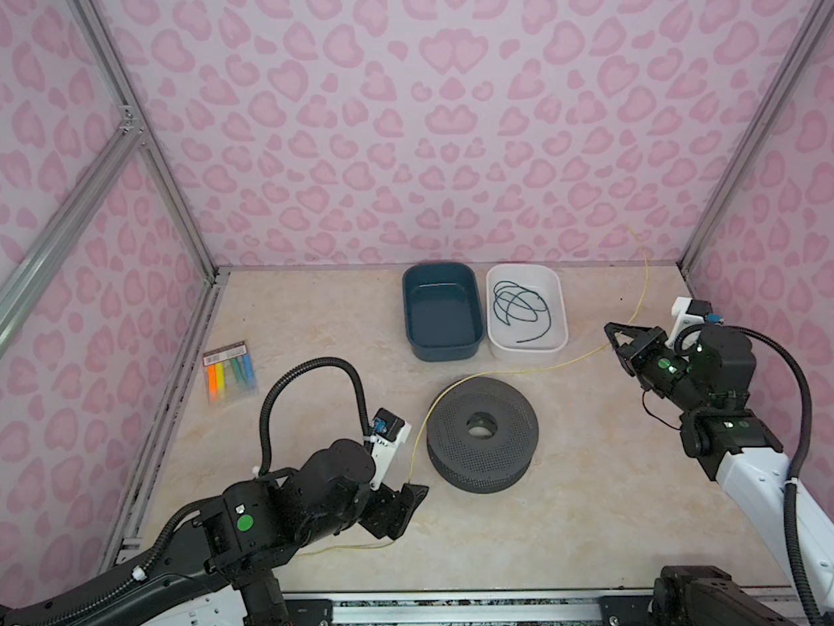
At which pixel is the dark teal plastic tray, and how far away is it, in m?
(444, 299), 1.171 m
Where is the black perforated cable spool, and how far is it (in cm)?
(488, 451), 86.0 cm
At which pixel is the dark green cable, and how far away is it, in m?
(546, 305), 1.152 m
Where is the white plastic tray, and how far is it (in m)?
(526, 316), 1.124 m
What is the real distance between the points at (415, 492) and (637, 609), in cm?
42.7
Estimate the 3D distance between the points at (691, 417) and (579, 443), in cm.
35.1
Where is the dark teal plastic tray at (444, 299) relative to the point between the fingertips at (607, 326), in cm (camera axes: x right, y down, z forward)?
-24.5, -4.9, 37.1
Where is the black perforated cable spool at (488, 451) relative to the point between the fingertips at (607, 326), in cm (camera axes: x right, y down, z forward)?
-18.2, 21.8, 6.1
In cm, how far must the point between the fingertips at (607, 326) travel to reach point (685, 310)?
11.5
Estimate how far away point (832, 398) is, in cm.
84.3
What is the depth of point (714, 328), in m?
0.628
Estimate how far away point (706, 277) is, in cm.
120.7
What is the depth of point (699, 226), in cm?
117.9
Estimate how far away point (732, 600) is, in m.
0.582
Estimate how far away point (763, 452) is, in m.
0.551
